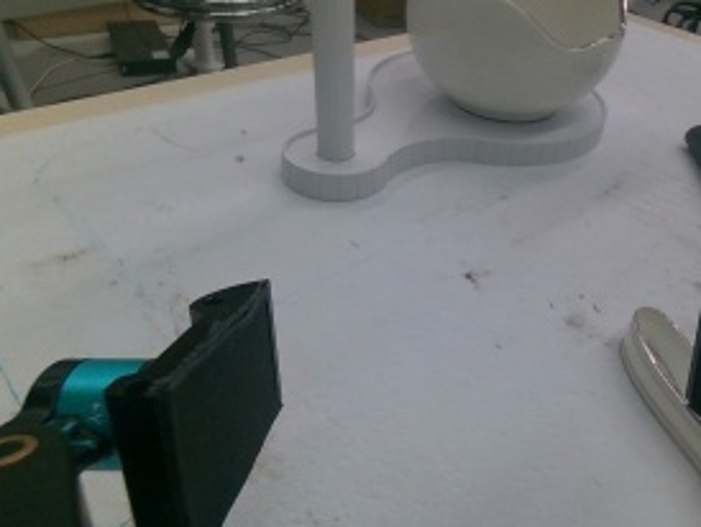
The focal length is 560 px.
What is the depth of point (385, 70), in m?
0.41
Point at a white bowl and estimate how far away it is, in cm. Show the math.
Location: (515, 57)
Endpoints: (418, 60), (612, 60)
Apparent span = 612 − 418 = 194 px
Real span ≈ 11.5 cm
Depth = focal length × real span ÷ apparent span = 560 × 11.5 ÷ 194 = 33.2 cm
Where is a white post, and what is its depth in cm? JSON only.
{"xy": [333, 75], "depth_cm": 27.1}
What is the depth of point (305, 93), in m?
0.39
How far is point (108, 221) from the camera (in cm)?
26.2
